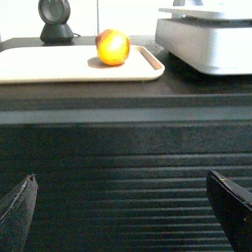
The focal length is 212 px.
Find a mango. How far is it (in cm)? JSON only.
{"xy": [113, 47], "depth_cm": 34.6}
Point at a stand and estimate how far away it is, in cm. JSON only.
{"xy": [55, 21], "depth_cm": 61.2}
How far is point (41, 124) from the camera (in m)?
0.277
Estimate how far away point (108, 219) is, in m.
0.365
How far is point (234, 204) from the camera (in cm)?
7.9
